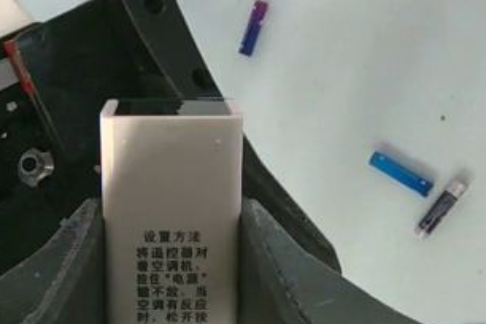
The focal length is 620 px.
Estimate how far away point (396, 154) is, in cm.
41.4
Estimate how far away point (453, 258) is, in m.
0.388
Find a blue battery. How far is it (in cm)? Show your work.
Pixel: (399, 172)
Edge pixels: (371, 155), (429, 190)
Apparent size = sqrt((429 - 371)**2 + (190 - 155)**2) = 68 px
True size ~ 4.3 cm
Depth = focal length * true size / apparent size = 620 * 4.3 / 68 = 39.2 cm
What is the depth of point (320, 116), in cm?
44.9
